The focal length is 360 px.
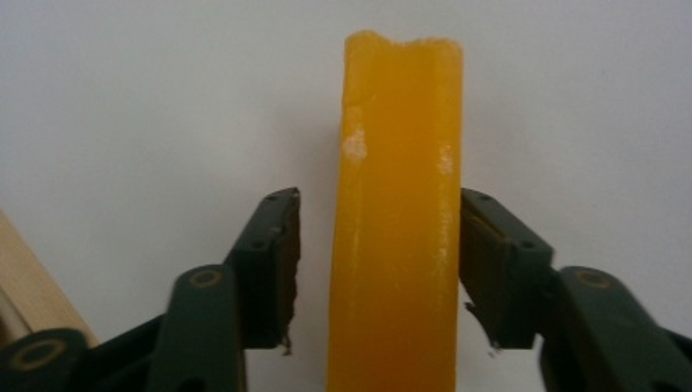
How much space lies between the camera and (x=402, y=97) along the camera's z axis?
0.087 m

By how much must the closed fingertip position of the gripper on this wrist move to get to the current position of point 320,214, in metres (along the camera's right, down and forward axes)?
(-0.019, 0.001, 0.034)

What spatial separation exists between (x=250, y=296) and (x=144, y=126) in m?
0.113

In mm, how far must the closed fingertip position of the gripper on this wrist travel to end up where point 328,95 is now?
65

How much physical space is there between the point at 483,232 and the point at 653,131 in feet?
0.417

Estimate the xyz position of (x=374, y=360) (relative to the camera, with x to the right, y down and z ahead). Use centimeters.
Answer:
(0.6, 3.5, 7.5)

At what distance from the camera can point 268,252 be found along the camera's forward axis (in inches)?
2.80

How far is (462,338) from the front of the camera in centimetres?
14.1

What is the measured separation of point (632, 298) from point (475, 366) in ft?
0.308

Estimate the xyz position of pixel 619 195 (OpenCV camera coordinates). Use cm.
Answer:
(11.4, 0.0, 14.7)

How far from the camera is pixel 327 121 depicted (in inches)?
5.91

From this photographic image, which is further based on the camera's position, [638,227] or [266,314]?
[638,227]

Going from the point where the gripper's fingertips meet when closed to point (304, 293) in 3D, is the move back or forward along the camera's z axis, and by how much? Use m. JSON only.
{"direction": "forward", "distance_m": 0.031}

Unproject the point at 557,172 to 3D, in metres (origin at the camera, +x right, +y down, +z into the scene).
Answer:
(0.089, -0.010, 0.148)

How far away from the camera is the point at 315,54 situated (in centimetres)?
15.3

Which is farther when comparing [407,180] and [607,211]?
[607,211]

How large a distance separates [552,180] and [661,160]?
0.047 meters

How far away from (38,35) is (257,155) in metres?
0.112

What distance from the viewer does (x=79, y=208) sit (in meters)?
0.146

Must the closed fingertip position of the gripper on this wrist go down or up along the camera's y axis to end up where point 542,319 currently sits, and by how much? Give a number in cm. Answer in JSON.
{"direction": "down", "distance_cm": 1.8}

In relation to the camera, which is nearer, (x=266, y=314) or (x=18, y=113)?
(x=266, y=314)

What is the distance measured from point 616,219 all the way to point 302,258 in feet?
0.427

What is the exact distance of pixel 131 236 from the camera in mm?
145

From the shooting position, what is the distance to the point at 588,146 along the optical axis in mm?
149

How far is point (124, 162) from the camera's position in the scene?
0.148 meters
